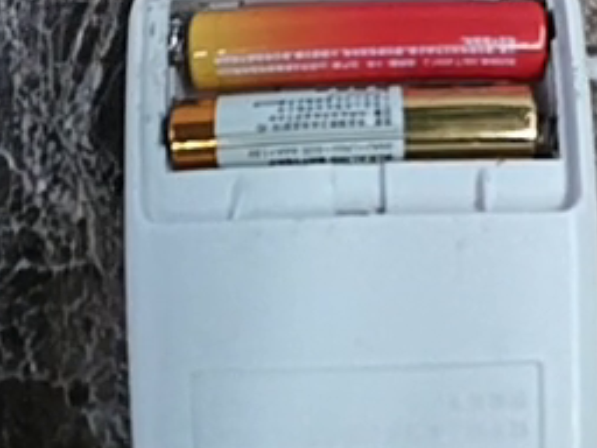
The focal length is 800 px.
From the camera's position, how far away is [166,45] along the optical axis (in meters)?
0.095

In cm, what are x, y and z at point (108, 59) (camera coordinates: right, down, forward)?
(-2.7, -2.4, 11.1)

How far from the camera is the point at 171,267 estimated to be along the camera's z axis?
3.43 inches

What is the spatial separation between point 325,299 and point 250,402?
0.044 feet

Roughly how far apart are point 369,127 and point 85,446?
5.8 cm

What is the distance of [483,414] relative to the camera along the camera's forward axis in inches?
3.18

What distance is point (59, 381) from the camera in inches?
4.19

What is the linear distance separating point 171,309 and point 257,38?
0.033 m

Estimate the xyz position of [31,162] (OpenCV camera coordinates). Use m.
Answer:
(-0.038, -0.009, 0.111)

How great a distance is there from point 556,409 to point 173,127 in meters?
0.053

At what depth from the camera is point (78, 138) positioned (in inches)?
4.34

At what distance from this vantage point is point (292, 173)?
0.088 m

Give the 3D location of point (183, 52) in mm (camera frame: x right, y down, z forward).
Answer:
(-14, -21, 96)

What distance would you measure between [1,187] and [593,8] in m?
0.087

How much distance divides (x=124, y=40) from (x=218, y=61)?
0.024 m

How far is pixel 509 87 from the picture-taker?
9.0 cm

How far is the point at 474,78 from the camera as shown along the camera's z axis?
9.1 cm

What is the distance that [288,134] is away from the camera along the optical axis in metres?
0.090
